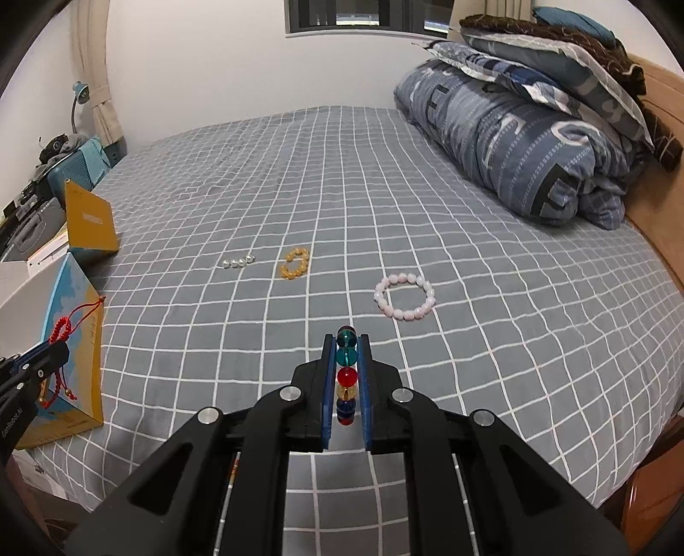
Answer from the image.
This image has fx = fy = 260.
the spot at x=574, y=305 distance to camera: 0.276m
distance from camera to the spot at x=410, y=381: 0.239m
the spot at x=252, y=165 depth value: 0.690m
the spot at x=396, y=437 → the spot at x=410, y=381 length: 0.194m
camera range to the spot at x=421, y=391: 0.232m
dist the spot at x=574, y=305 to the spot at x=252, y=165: 0.828m
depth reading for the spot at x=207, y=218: 0.481m
